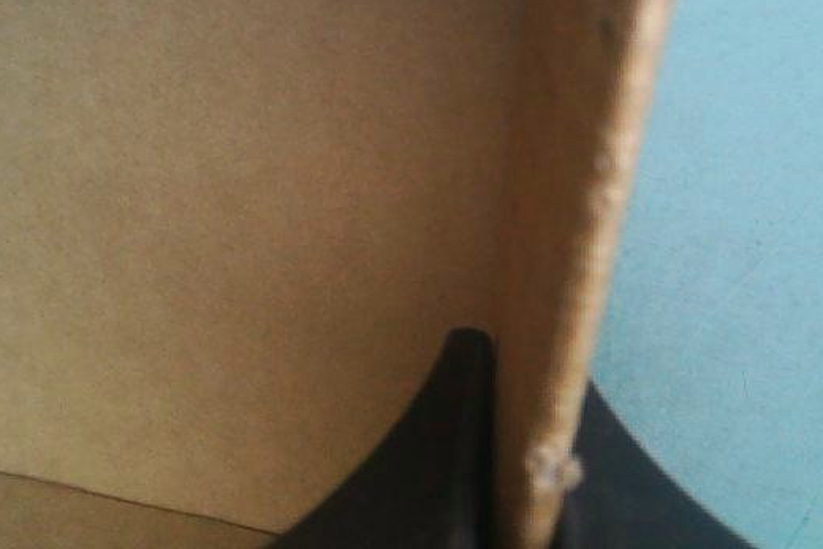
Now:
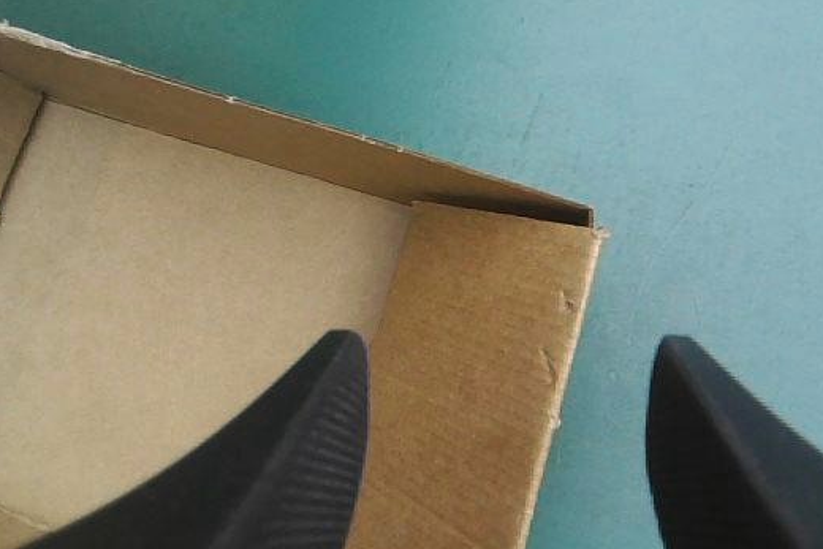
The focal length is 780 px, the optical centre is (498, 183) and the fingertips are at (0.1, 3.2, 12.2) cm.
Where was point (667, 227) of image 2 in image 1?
[724, 286]
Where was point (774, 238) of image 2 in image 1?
out of view
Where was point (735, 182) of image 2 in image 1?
[808, 246]
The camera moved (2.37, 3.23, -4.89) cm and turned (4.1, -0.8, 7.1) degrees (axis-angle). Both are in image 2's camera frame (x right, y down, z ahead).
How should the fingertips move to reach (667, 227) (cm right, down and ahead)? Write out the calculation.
In image 1: (724, 286)
Lens distortion: small
Without the rotation = (724, 286) rotated by (-4.1, 0.8, -7.1) degrees = (753, 314)
Disparity in y = 314 - 227 = 87 px
Pixels from centre = 314 - 183 = 131 px
Depth = (focal length * move down - pixels from centre * move ahead) / disparity = (780 * 3.23 - 131 * (-4.89)) / 87 = (2519.4 - (-640.59)) / 87 = 3159.99 / 87 = 36.3 cm
Right of the camera = (x - centre x) * depth / focal length = (667 - 498) * 36.3 / 780 = 7.9 cm
Down from the camera = (y - centre y) * depth / focal length = (227 - 183) * 36.3 / 780 = 2.0 cm
From the fingertips = (right, down, depth) - fingertips = (7.9, 2.0, 36.3) - (0.1, 3.2, 12.2) = (7.8, -1.2, 24.1) cm
Would the fingertips close on that exact spot? no
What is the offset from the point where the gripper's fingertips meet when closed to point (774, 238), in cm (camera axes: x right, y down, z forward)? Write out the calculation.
In image 1: out of view, so can't triangulate
Depth ~ 35.8 cm
Right of the camera = (x - centre x) * depth / focal length = (774 - 498) * 35.8 / 780 = 12.7 cm
Down from the camera = (y - centre y) * depth / focal length = (238 - 183) * 35.8 / 780 = 2.5 cm
From the fingertips = (right, down, depth) - fingertips = (12.7, 2.5, 35.8) - (0.1, 3.2, 12.2) = (12.6, -0.7, 23.6) cm
Would the fingertips close on that exact spot? no
